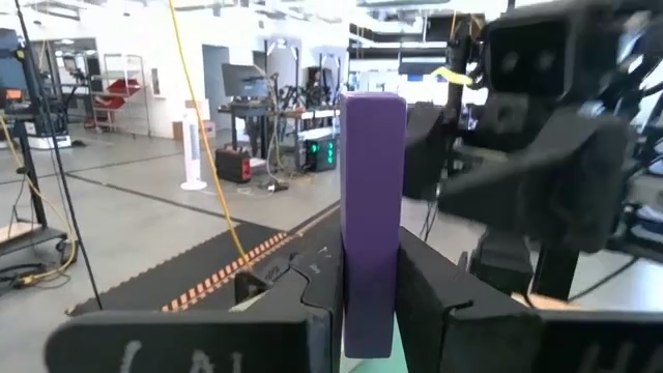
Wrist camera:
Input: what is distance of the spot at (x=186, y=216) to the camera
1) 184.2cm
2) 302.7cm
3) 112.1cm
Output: 2
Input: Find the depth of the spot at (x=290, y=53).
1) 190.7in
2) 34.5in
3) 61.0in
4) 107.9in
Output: 1
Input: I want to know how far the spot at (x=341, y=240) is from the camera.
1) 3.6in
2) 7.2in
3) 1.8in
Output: 1
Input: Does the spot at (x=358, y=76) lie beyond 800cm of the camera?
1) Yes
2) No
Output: 2
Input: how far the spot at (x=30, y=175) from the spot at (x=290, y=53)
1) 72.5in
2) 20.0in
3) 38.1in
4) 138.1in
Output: 4
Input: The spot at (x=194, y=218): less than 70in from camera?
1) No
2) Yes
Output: 1
